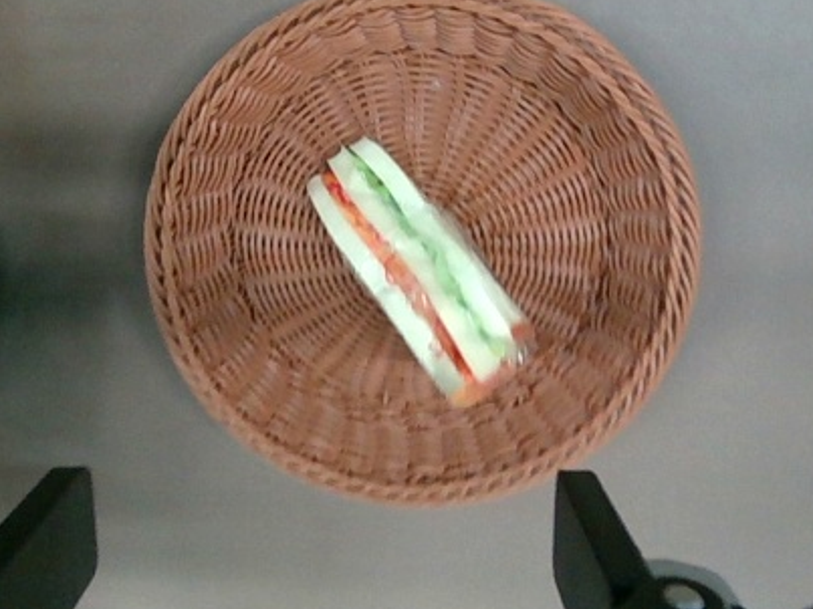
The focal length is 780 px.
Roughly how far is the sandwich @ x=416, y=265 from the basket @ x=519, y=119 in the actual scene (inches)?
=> 4.4
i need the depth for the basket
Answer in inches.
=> 16.9
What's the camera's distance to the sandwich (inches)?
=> 14.7
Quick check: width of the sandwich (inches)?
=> 2.1
